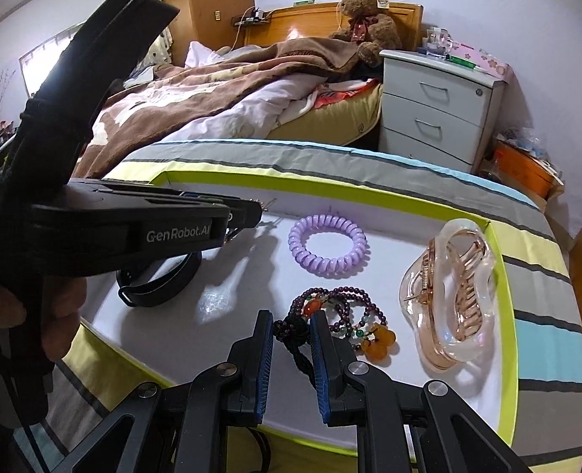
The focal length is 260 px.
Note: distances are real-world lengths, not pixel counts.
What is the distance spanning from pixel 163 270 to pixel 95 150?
0.643m

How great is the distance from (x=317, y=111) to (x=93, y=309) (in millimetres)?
788

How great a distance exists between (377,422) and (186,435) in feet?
0.155

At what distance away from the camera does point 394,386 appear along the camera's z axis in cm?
6.4

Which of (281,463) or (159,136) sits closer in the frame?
(281,463)

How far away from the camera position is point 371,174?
246 mm

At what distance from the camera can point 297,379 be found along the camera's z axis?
0.386 feet

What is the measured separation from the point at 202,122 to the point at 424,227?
0.570m

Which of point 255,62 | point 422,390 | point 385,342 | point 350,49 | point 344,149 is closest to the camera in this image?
point 422,390

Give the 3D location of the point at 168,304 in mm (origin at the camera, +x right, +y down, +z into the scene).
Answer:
(-81, 44, 154)

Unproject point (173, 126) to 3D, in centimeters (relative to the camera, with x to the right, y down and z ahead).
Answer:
(-28.3, -27.1, 55.0)

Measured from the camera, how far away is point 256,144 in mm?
307

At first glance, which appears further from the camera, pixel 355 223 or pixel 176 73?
pixel 176 73

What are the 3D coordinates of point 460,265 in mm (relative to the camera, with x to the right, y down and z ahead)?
(92, 14, 120)

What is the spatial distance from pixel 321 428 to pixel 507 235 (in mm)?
220

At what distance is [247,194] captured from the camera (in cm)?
20.8

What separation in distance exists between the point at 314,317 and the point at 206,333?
6.9 centimetres

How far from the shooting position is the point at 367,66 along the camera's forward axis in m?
0.840

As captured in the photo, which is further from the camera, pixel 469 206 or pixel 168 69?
pixel 168 69

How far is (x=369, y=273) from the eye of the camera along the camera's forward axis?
161 millimetres

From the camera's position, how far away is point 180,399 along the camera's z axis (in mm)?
63

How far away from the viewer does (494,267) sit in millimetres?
127

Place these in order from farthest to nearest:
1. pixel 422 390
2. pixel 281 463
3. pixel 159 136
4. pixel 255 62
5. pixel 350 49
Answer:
pixel 255 62 > pixel 350 49 > pixel 159 136 > pixel 281 463 > pixel 422 390
